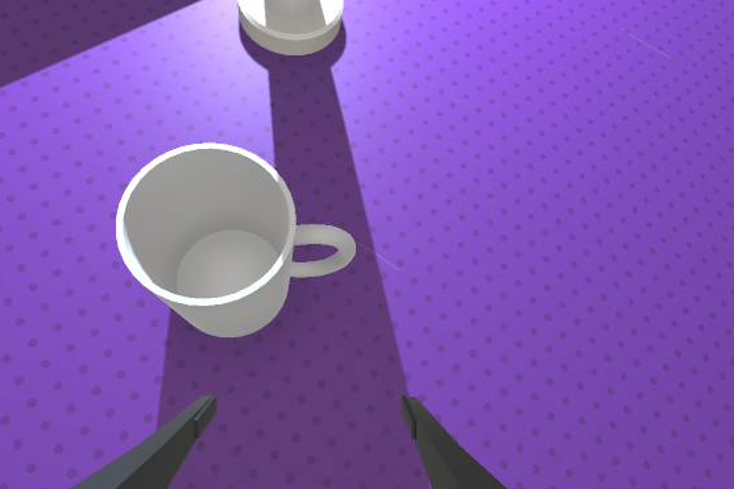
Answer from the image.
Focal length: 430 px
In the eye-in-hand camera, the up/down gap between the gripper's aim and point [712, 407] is 5.9 centimeters down.
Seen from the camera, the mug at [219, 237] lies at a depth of 30.5 centimeters.
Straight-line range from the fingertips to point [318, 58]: 30.3 centimeters.
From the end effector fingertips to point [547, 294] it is 23.8 centimeters.
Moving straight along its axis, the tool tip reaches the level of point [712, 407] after 14.9 centimeters.
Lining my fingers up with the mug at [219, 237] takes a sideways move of 7.2 centimeters left.
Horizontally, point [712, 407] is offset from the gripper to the right.
